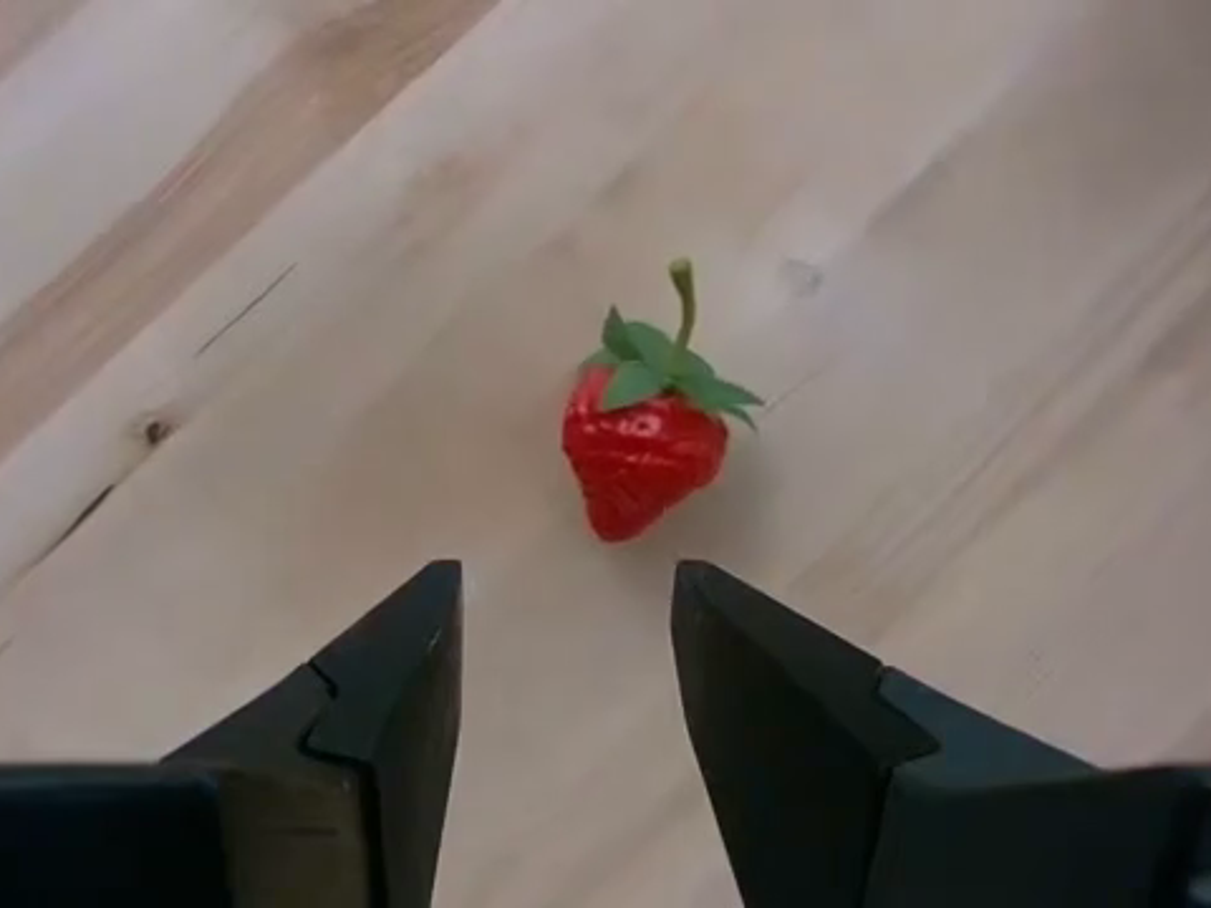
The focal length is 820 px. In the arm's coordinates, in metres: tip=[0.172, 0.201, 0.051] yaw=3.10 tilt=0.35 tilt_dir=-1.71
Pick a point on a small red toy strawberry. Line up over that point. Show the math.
Small red toy strawberry: at (647, 442)
Going straight down, the gripper lands at: (546, 552)
Error right in the image ≈ 0.017 m
Error up in the image ≈ 0.023 m
Image right, in the arm's axes = (cos(yaw), sin(yaw)) = (cos(3.10), sin(3.10)) = (-0.999, 0.042)
Image up, in the arm's axes = (-sin(yaw), cos(yaw)) = (-0.042, -0.999)
Move = error right · image right + error up · image up = 0.017 · (-0.999, 0.042) + 0.023 · (-0.042, -0.999) = (-0.018, -0.022) m
Target = tip + move = (0.172, 0.201) + (-0.018, -0.022) = (0.154, 0.179) m
Distance to move = √((-0.018)² + (-0.022)²) = 0.028 m
Already lined up (within 0.02 m)? 0.028 ≥ 0.02, so no
